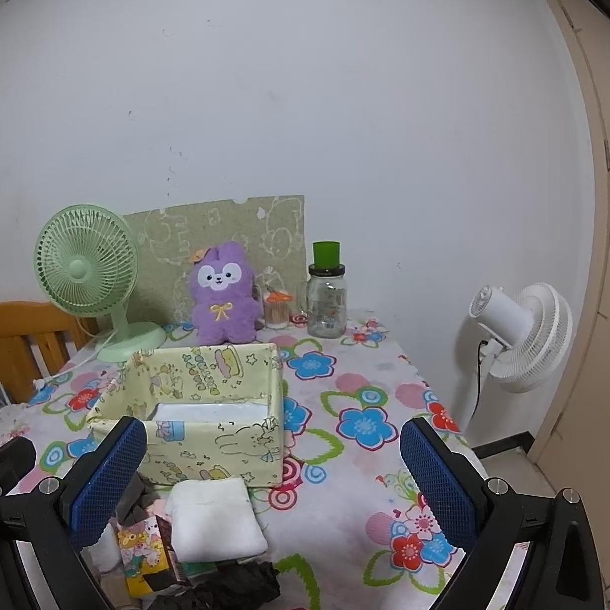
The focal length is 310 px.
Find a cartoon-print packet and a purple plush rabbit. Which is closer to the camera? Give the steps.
Cartoon-print packet: at (138, 544), depth ≈ 20.3 cm
Purple plush rabbit: at (223, 296), depth ≈ 59.8 cm
Depths: 20.3 < 59.8
Answer: cartoon-print packet
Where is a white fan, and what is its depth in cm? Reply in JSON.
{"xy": [519, 335], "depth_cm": 54.9}
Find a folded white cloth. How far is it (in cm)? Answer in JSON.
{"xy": [216, 519], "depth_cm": 21.8}
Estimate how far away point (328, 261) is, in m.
0.56
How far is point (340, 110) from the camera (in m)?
0.54
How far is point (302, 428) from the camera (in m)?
0.38
